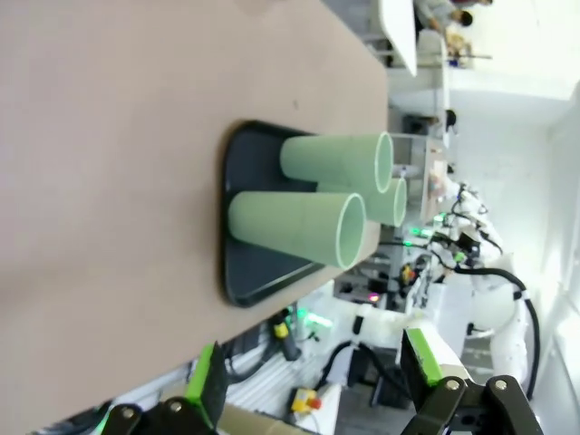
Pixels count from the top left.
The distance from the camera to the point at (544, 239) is 3.576 meters.
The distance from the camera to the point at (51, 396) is 0.223 meters.
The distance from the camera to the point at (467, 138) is 4.062 meters.
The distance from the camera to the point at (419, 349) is 0.114 meters.
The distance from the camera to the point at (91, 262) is 0.265 meters.
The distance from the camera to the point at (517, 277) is 0.789 meters.
